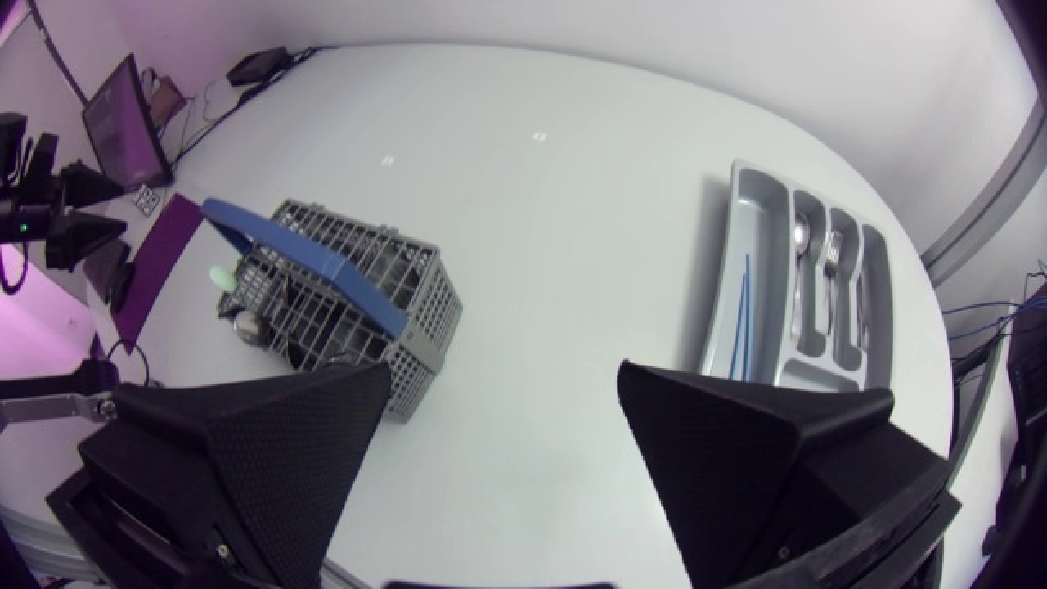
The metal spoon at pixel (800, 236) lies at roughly 379 millimeters from the camera.
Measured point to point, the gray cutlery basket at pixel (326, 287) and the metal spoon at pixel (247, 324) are 91 millimeters apart.
